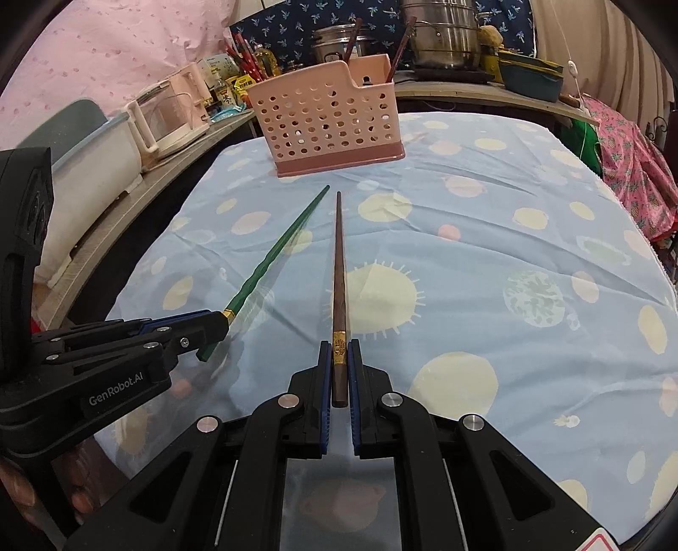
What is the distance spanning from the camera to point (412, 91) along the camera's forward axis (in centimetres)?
54.4

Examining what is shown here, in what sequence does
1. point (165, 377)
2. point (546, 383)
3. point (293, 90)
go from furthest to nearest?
point (293, 90) > point (546, 383) > point (165, 377)

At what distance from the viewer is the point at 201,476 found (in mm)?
44

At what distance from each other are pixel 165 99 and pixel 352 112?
665 millimetres

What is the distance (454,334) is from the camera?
151 millimetres

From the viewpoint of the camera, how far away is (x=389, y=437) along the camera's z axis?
66 mm

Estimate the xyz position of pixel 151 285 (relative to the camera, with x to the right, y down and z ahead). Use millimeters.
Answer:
(-232, 1, 263)

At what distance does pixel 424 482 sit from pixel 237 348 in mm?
164

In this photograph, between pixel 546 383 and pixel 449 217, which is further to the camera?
pixel 449 217

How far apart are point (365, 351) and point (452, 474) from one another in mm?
102

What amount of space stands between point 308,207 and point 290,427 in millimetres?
238

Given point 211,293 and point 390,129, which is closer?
point 211,293

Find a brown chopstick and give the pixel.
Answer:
[338, 271]

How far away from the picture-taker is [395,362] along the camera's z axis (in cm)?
14.9

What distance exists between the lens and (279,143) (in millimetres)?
318

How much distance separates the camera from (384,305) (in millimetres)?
177

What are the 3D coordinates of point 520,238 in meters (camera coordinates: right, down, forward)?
(0.154, -0.040, 0.185)

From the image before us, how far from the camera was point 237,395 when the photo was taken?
15.5 centimetres
